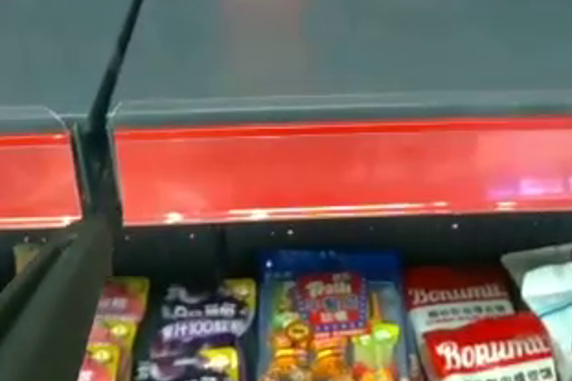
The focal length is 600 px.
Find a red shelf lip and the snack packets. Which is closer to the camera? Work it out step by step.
Red shelf lip: at (449, 162), depth ≈ 25.0 cm
Snack packets: at (330, 356), depth ≈ 61.1 cm
Compare the depths: 25.0 < 61.1
Closer: red shelf lip
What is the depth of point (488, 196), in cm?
25.5
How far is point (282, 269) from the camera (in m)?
0.684
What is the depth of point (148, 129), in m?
0.245
